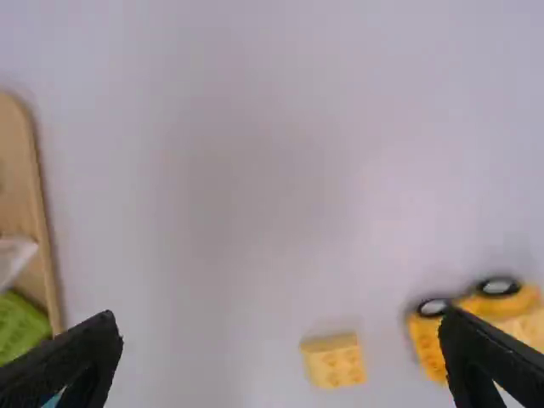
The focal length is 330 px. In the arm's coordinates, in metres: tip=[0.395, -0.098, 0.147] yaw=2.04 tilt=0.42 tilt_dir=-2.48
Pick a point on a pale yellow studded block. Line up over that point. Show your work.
Pale yellow studded block: at (333, 359)
Spot straight below the gripper: (298, 240)
Gap right in the picture ≈ 0.028 m
Gap up in the picture ≈ -0.093 m
Picture right, in the arm's axes = (cos(yaw), sin(yaw)) = (cos(2.04), sin(2.04)) = (-0.452, 0.892)
Picture up, in the arm's axes = (-sin(yaw), cos(yaw)) = (-0.892, -0.452)
Move = gap right × picture right + gap up × picture up = 0.028 × (-0.452, 0.892) + (-0.093) × (-0.892, -0.452) = (0.070, 0.067) m
New position = tip + move = (0.395, -0.098) + (0.070, 0.067) = (0.465, -0.031) m
Length of the move = √(0.070² + 0.067²) = 0.097 m
Already lined up (within 0.02 m)? 0.097 ≥ 0.02, so no
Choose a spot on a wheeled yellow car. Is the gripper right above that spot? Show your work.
Wheeled yellow car: at (508, 303)
Spot straight below the gripper: (298, 240)
Gap right in the picture ≈ 0.153 m
Gap up in the picture ≈ -0.042 m
Picture right, in the arm's axes = (cos(yaw), sin(yaw)) = (cos(2.04), sin(2.04)) = (-0.452, 0.892)
Picture up, in the arm's axes = (-sin(yaw), cos(yaw)) = (-0.892, -0.452)
Move = gap right × picture right + gap up × picture up = 0.153 × (-0.452, 0.892) + (-0.042) × (-0.892, -0.452) = (-0.032, 0.155) m
New position = tip + move = (0.395, -0.098) + (-0.032, 0.155) = (0.363, 0.057) m
Length of the move = √((-0.032)² + 0.155²) = 0.158 m
Lined up (within 0.02 m)? 0.158 ≥ 0.02, so no
